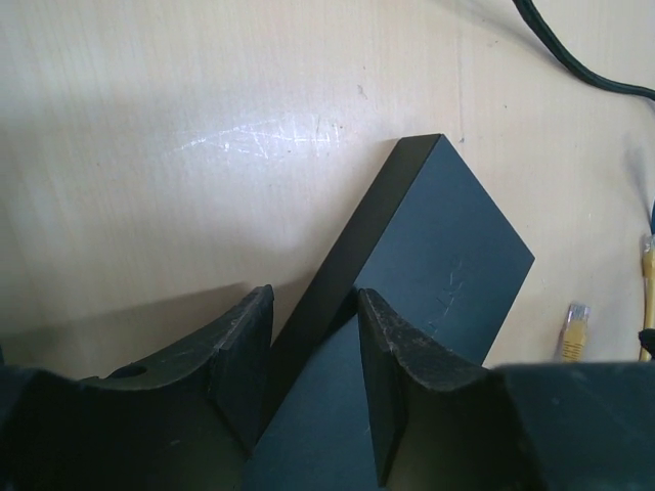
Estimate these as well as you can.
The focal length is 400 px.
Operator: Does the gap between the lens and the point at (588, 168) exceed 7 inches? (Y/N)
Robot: Y
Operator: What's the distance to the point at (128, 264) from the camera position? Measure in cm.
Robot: 12.6 centimeters
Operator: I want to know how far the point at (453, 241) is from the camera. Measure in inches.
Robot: 6.8 inches
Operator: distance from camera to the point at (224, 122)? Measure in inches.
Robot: 5.3 inches
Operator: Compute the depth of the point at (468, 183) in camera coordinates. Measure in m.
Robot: 0.171 meters
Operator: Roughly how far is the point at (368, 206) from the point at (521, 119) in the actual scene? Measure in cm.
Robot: 12.2 centimeters
